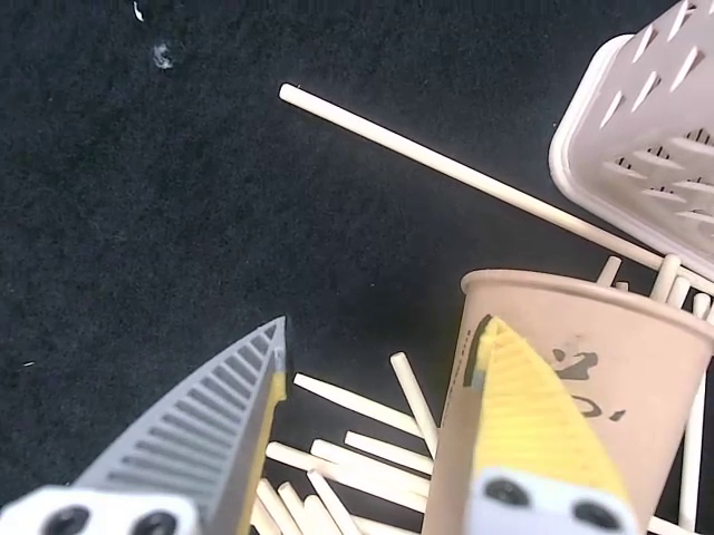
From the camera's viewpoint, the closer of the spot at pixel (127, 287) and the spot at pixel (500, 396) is the spot at pixel (500, 396).
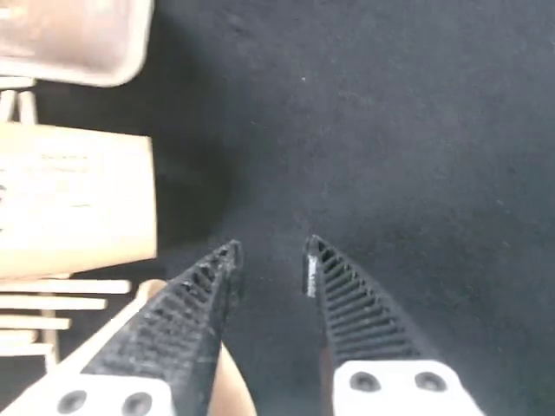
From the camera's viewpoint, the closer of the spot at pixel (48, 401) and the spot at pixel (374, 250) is the spot at pixel (48, 401).
